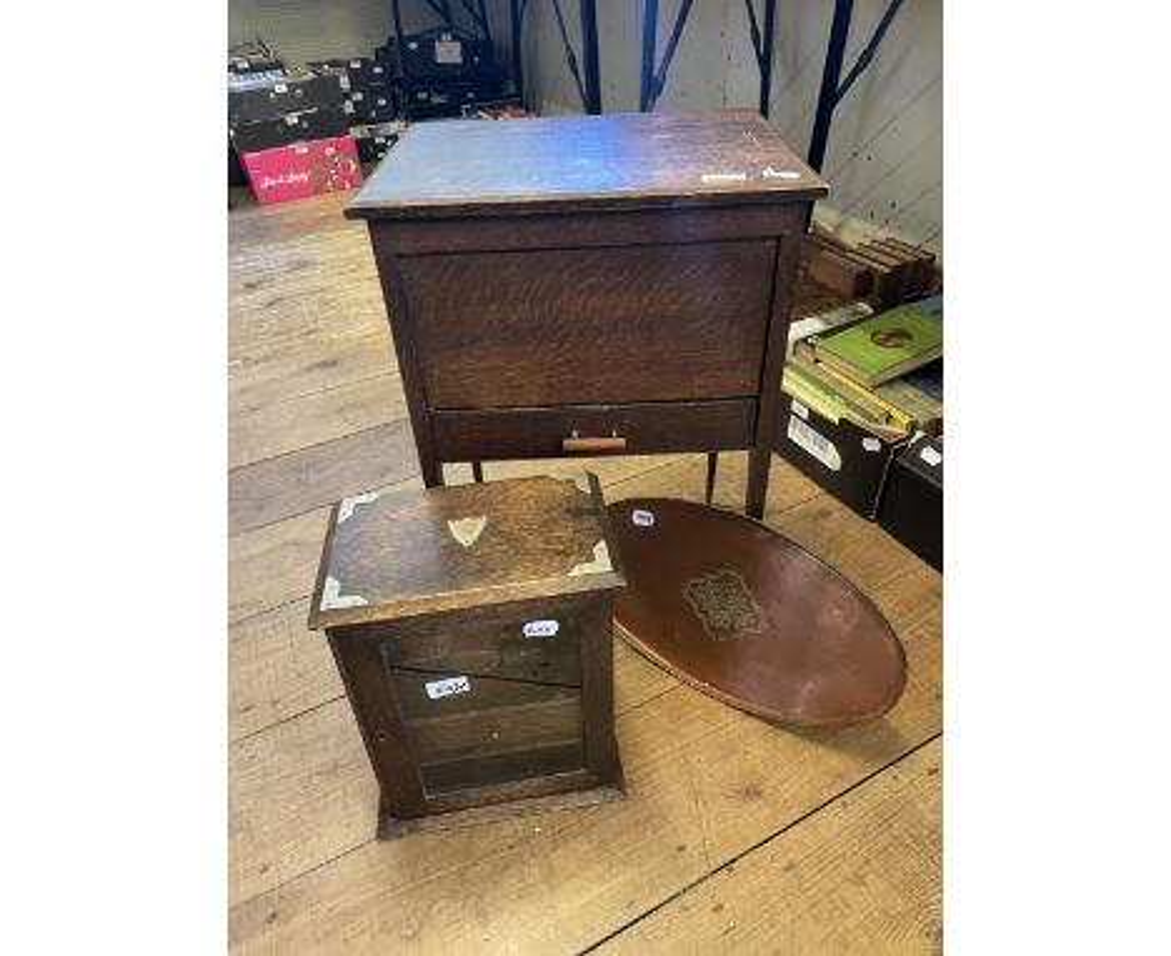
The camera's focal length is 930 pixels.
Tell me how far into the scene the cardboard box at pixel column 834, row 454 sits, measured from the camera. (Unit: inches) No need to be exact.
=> ~52 inches
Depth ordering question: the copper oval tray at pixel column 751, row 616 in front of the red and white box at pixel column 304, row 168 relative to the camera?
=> yes
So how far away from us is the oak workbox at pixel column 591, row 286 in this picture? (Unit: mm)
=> ~984 millimeters
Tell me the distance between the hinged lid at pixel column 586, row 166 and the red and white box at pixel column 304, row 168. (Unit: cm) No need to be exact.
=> ~192 centimeters
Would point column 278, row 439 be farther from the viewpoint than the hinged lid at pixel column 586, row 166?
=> yes
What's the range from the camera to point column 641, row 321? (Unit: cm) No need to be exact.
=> ~101 centimeters
